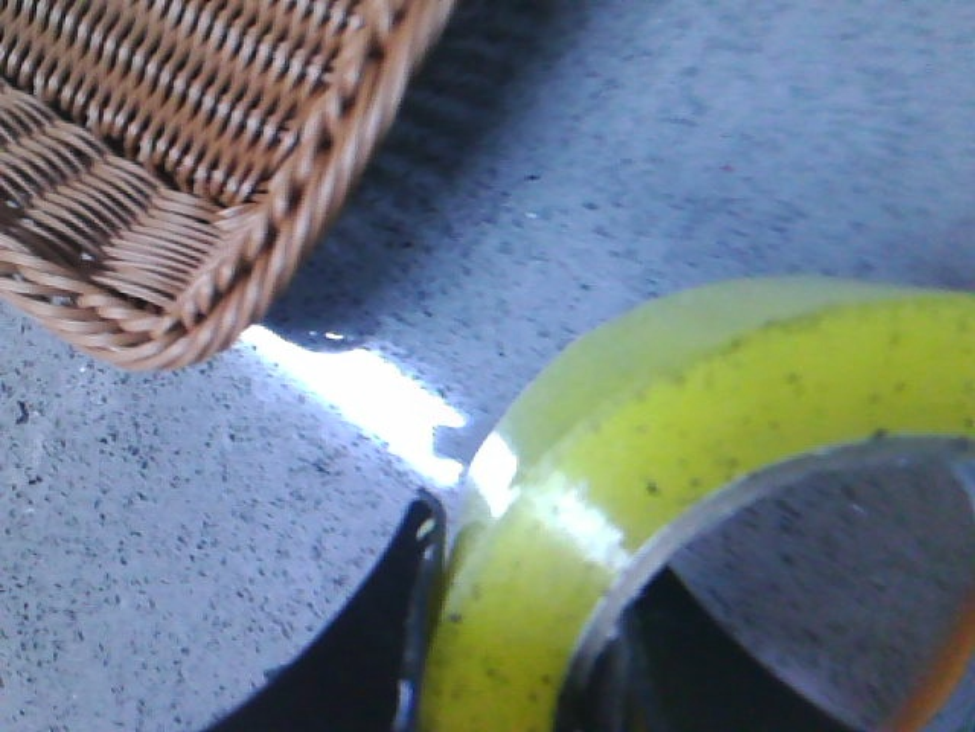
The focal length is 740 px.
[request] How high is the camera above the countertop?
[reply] 231 mm
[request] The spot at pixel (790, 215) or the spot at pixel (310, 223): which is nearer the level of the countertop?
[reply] the spot at pixel (790, 215)
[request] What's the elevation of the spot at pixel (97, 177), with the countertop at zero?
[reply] 28 mm
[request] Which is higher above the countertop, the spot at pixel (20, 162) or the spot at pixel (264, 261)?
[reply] the spot at pixel (264, 261)
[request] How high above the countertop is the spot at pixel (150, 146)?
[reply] 15 mm
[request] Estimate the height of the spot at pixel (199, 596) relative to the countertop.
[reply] 0 mm
